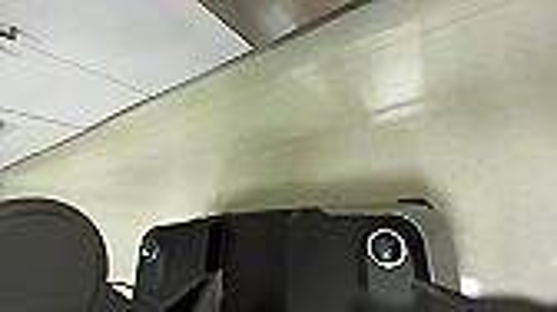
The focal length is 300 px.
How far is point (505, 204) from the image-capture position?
612 mm

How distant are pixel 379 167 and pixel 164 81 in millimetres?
750

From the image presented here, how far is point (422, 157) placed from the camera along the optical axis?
2.320ft

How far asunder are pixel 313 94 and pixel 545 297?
26.60 inches

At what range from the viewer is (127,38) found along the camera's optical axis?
31.52 inches

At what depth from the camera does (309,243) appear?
505 mm

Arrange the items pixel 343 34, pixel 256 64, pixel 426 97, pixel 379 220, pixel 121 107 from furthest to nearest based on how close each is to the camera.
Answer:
1. pixel 121 107
2. pixel 256 64
3. pixel 343 34
4. pixel 426 97
5. pixel 379 220

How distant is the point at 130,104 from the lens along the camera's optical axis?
3.837 feet

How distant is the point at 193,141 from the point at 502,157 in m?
0.917

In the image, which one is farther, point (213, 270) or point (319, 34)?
point (319, 34)

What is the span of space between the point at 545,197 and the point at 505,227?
0.303 ft

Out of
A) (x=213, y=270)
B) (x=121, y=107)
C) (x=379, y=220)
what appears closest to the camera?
(x=379, y=220)

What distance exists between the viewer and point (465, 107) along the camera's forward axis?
0.684 m

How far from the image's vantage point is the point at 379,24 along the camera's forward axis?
80.7 cm

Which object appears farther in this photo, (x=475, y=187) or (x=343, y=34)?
(x=343, y=34)

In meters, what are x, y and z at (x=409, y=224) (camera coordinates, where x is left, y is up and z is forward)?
(-0.192, -0.100, 0.436)

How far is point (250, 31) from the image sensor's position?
80.9 centimetres

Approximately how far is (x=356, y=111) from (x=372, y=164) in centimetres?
15.1

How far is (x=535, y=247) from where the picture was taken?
576 millimetres

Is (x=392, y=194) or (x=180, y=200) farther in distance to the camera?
(x=180, y=200)

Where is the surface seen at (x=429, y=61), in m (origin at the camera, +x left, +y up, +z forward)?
(-0.374, 0.232, 0.736)

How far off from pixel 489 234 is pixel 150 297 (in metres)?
0.743

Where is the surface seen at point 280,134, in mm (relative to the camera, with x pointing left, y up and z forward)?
(-7, 64, 909)
